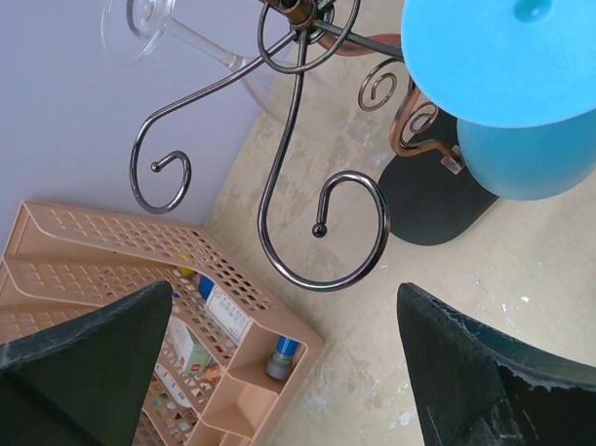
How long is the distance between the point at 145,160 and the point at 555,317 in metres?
0.547

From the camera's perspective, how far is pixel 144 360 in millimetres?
123

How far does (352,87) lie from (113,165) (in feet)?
1.154

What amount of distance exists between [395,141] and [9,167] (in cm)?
44.0

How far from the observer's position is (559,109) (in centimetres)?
9.9

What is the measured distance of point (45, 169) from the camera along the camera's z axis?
47.4cm

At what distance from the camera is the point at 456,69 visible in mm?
114

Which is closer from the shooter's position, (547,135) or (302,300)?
(547,135)

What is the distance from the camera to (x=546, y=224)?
380mm

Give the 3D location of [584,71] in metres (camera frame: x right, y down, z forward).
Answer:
(0.076, -0.040, 0.098)

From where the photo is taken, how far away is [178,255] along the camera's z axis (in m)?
0.538

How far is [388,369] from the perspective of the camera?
455mm

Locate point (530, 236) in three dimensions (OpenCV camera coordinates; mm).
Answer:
(242, 14, 387)

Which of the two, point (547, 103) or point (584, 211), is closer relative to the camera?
point (547, 103)

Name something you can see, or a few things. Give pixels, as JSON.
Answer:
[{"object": "blue glass", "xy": [515, 89]}, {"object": "scrolls", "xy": [289, 127]}]

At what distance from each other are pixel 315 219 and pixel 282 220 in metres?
0.060

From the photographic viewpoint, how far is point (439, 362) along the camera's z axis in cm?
10.2

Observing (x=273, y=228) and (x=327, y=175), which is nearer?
(x=327, y=175)
